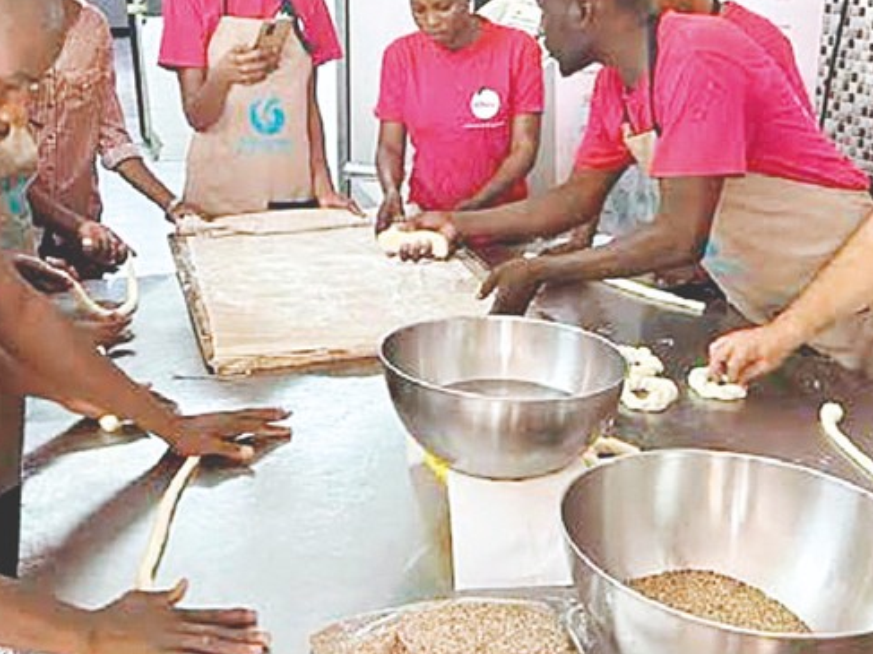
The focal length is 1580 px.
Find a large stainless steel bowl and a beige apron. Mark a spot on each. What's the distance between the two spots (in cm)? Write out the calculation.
Large stainless steel bowl: at (502, 391), depth ≈ 204.4 cm
Beige apron: at (796, 251), depth ≈ 266.2 cm
Gap across the image ≈ 57.1 cm
Depth gap = 266.2 − 204.4 = 61.8 cm
Straight-line distance = √(gap across the image² + depth gap²) = √(57.1² + 61.8²) = 84.1 cm
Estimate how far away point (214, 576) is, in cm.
175.6
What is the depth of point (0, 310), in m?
1.981
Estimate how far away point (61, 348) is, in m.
2.023
